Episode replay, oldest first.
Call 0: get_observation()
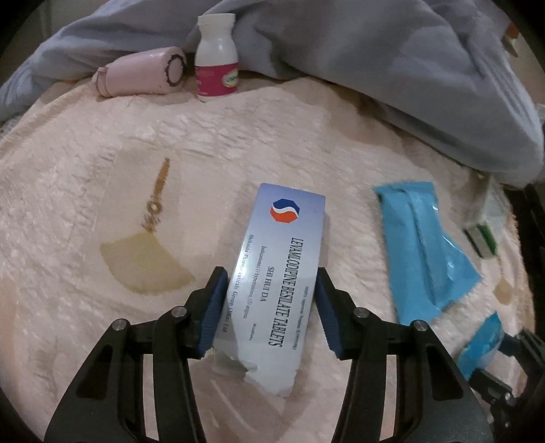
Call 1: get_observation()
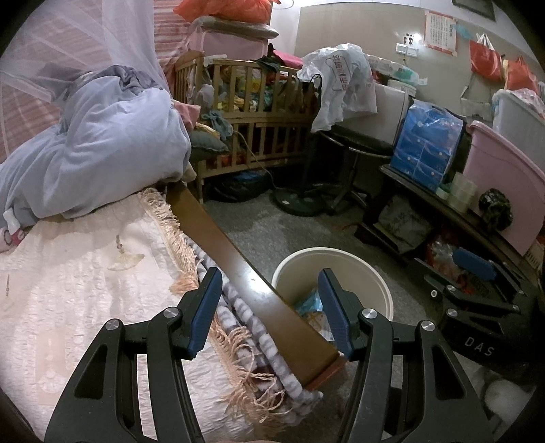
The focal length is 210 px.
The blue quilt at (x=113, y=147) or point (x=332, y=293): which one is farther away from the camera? blue quilt at (x=113, y=147)
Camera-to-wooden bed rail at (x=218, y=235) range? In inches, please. 14.5
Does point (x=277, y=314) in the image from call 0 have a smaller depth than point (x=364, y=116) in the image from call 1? yes
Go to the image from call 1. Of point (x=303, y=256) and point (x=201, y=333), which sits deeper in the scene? point (x=303, y=256)
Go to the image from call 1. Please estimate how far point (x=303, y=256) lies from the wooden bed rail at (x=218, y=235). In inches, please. 8.1
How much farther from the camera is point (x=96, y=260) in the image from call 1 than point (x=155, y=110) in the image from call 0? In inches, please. 3.9
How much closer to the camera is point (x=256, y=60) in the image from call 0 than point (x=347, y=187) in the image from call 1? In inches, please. 44.2
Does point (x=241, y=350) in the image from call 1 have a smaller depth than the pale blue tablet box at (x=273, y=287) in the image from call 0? no
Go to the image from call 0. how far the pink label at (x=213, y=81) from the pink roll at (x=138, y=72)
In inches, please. 4.1
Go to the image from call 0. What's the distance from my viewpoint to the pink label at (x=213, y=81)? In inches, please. 7.3
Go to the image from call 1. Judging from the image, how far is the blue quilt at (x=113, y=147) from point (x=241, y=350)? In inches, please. 15.7
